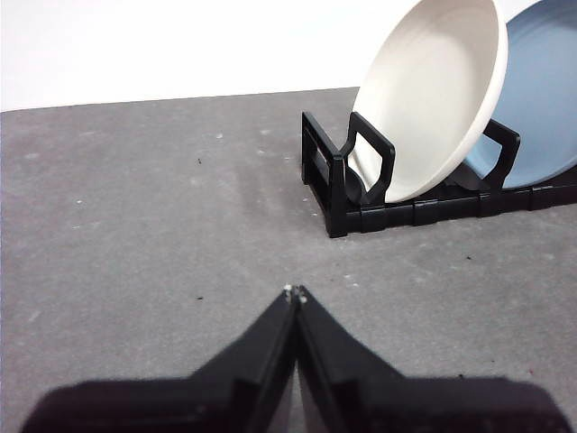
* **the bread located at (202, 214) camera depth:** Not in view
* **sensor-to-black plate rack located at (361, 194) distance:** 384 mm
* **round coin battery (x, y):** Not in view
